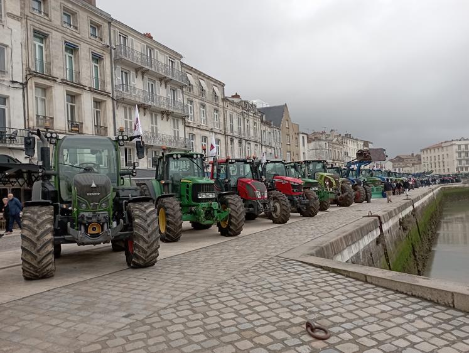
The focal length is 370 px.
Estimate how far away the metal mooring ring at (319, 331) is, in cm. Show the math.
Endpoints: (304, 324), (330, 336)
True size ≈ 26.7 cm
Apparent size = √((330 − 304)² + (336 − 324)²) = 29 px
Distance from the camera = focal length × true size / apparent size = 370 × 26.7 / 29 = 340.7 cm
